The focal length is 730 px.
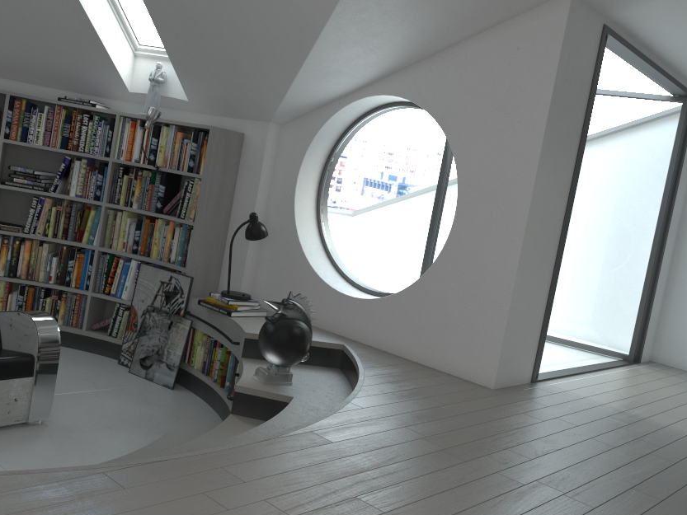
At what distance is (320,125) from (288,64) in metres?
0.76

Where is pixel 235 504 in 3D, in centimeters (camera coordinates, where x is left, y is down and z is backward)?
(34, 78, -233)

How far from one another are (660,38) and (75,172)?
470 cm

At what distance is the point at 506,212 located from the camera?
456cm

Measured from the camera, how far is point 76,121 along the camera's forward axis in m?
6.07

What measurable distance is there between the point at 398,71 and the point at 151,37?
50.9ft

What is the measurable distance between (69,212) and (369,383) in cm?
338

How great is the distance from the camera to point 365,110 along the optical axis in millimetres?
5600

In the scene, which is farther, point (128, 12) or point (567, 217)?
point (128, 12)

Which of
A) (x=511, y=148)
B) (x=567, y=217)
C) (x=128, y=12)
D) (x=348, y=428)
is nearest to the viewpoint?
(x=348, y=428)

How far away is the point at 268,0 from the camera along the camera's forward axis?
174 inches

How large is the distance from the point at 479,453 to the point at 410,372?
1327mm

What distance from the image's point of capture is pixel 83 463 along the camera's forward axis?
4.03 meters

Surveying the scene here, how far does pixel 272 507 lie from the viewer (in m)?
2.36

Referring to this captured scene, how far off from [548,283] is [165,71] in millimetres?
3590

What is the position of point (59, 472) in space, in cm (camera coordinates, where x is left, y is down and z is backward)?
(90, 68, -232)

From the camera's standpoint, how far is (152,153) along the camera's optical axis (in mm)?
5993

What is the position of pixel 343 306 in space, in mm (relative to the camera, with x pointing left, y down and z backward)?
(1, 361, -5355)

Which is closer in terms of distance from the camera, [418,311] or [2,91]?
[418,311]

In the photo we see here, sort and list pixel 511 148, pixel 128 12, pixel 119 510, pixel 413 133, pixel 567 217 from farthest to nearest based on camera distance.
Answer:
pixel 413 133
pixel 128 12
pixel 567 217
pixel 511 148
pixel 119 510

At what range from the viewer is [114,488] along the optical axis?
89.8 inches

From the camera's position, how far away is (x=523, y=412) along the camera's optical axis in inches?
163

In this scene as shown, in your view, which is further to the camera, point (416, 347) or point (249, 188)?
point (249, 188)
